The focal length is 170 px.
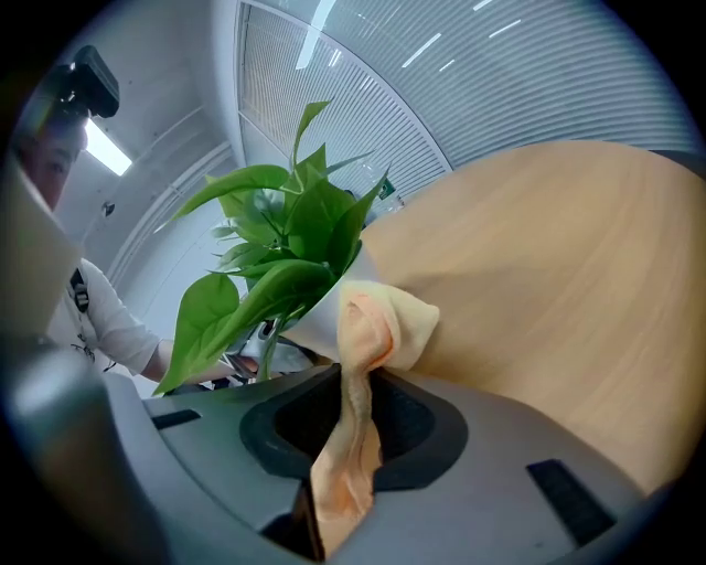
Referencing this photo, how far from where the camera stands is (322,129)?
0.822 metres

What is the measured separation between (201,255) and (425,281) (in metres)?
3.070

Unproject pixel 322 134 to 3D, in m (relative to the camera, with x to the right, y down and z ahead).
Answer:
(-0.206, -0.951, 0.852)

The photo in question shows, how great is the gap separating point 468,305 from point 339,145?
3.790 feet

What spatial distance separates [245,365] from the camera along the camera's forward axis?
16.6 centimetres

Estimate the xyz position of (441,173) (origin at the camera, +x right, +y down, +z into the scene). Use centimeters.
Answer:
(41.0, -51.2, 65.4)

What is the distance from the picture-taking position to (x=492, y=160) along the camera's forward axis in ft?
1.072

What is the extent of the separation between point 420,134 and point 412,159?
5.41 inches

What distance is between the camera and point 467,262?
175mm

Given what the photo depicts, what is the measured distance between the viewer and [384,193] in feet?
1.785

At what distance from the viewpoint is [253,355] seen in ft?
0.513

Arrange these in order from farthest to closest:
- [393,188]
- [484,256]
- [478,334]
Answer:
[393,188], [484,256], [478,334]

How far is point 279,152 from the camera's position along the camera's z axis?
4.116 feet

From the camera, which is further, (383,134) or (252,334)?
(383,134)

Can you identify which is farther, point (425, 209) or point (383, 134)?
point (383, 134)

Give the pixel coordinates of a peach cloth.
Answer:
[374,321]

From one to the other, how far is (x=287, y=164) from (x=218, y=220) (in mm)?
1592

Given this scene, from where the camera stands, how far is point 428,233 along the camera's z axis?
296 millimetres
